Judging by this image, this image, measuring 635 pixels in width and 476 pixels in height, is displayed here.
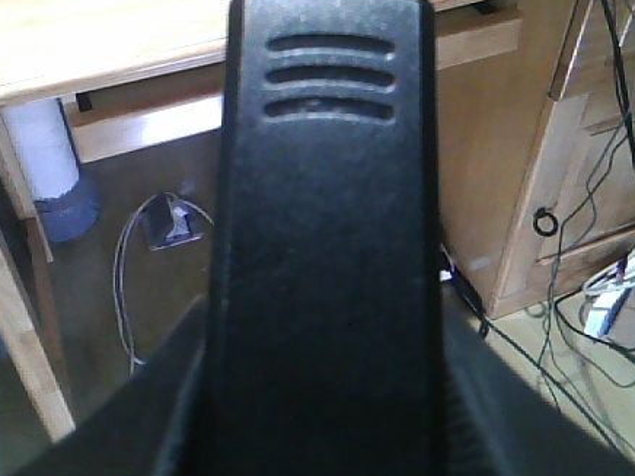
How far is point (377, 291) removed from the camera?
0.095m

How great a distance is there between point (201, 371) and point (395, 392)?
2.6 centimetres

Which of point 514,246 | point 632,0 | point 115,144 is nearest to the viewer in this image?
point 115,144

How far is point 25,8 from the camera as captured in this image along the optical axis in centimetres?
69.6

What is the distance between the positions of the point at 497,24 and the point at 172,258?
0.862 metres

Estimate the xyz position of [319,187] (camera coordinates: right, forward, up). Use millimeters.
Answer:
(0, 98, 7)

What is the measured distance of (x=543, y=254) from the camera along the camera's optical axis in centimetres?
126.8

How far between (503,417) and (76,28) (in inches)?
26.57

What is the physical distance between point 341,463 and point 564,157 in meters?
1.077

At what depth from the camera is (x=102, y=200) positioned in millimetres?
1553

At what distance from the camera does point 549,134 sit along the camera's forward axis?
1033mm

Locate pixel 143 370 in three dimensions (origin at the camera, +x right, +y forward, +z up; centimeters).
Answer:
(-2.3, 9.6, -1.7)

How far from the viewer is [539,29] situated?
37.40 inches

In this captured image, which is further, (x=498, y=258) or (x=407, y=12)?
(x=498, y=258)

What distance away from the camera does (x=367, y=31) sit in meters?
0.106

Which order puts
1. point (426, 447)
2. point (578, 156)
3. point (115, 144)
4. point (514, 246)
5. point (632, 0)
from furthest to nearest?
point (514, 246) > point (578, 156) > point (632, 0) > point (115, 144) > point (426, 447)

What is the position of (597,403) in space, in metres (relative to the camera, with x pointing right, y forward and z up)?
(0.468, 1.235, -0.275)

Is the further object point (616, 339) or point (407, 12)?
point (616, 339)

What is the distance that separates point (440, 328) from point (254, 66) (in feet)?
0.151

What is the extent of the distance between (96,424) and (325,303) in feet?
0.101

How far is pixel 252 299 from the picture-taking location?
95 mm

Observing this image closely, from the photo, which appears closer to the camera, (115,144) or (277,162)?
(277,162)

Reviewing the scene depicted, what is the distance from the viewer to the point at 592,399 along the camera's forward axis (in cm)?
124.0
